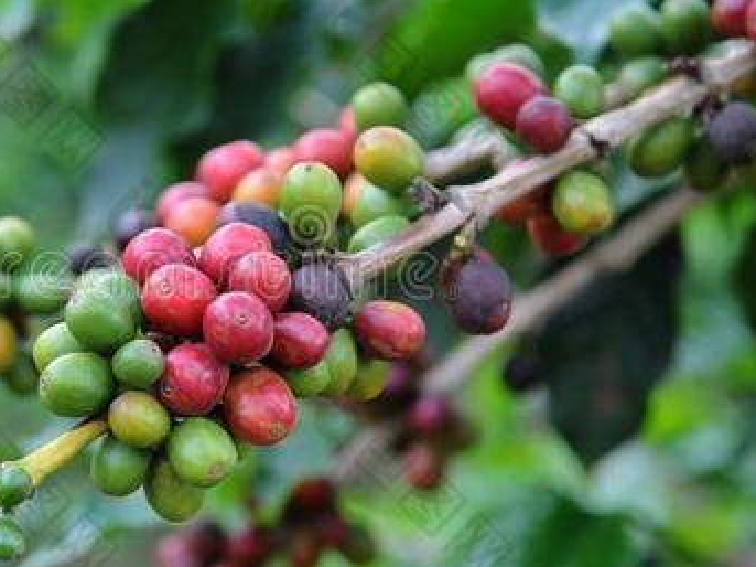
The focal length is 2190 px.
closer to camera (the red coffee cherry at (261, 407) vs pixel (741, 65)): The red coffee cherry at (261, 407).
range the green coffee cherry at (311, 204) to the red coffee cherry at (261, 407): 4.5 cm.
distance from camera to the green coffee cherry at (311, 204): 39.8 cm.
camera depth of pixel (316, 201): 39.8 cm.
pixel (100, 360) range from camera: 37.4 cm.
pixel (316, 201) distance from pixel (232, 343): 4.3 cm.
3D distance between pixel (741, 65) and pixel (100, 360): 14.8 cm.
